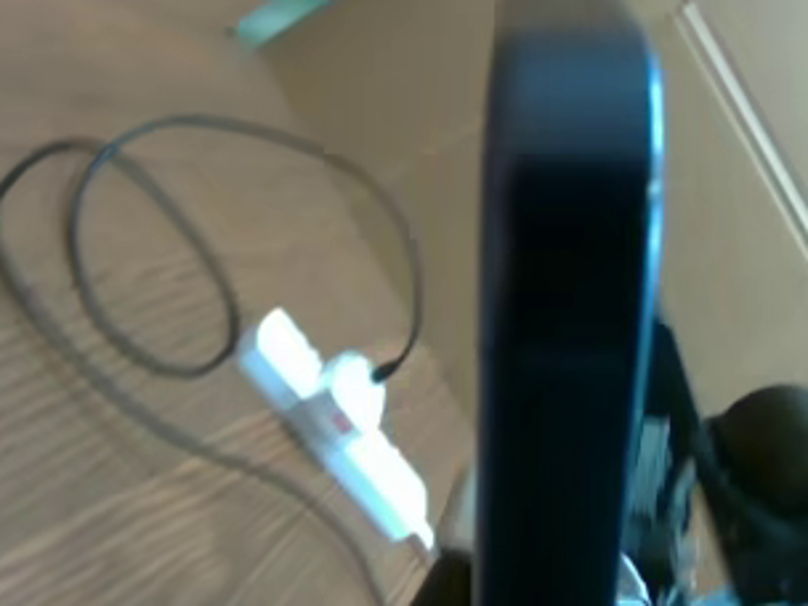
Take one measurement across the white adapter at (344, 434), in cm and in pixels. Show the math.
Real size ~ 6.8 cm
Opposite edges: (316, 459), (385, 399)
Apparent size = sqrt((385 - 316)**2 + (459 - 399)**2) = 91 px
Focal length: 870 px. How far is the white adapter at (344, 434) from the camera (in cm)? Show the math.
Depth = focal length * real size / apparent size = 870 * 6.8 / 91 = 65.0 cm
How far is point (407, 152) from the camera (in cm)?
102.2
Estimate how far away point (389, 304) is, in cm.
99.3
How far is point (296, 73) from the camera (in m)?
1.03
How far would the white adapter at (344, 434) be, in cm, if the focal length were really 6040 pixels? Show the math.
Depth = focal length * real size / apparent size = 6040 * 6.8 / 91 = 451.3 cm
